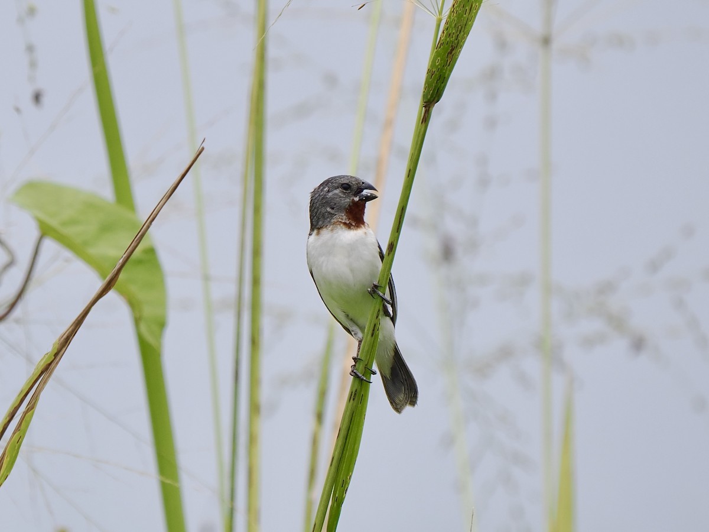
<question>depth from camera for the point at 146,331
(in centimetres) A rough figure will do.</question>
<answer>37 centimetres</answer>
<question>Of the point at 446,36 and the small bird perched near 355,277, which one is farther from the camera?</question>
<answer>The small bird perched near 355,277</answer>
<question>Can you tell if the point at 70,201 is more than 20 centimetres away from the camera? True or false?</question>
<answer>True</answer>
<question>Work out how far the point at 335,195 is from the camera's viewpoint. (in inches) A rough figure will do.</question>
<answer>21 inches</answer>
